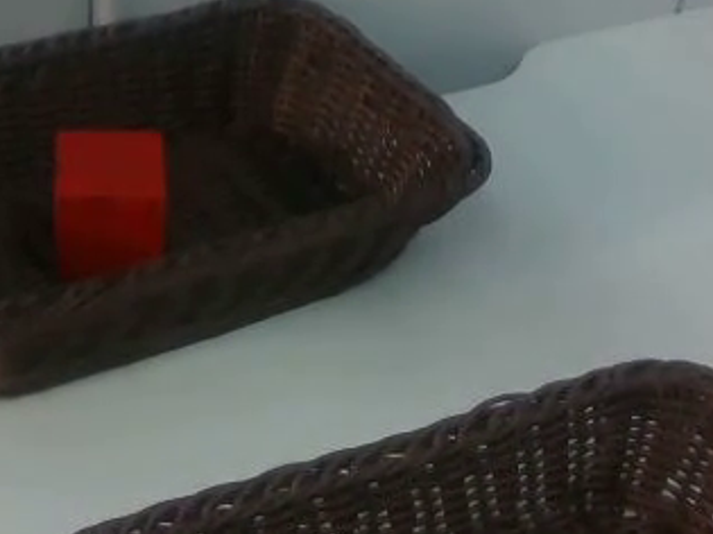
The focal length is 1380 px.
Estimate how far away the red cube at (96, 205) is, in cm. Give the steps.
Actual size ~ 4.9 cm
Endpoints: (55, 205), (166, 205)
Apparent size = 166 - 55 = 111 px
Distance from the camera = focal length * actual size / apparent size = 1380 * 4.9 / 111 = 60.9 cm
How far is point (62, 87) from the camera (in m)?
0.698
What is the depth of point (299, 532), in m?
0.503
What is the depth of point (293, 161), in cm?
72.4
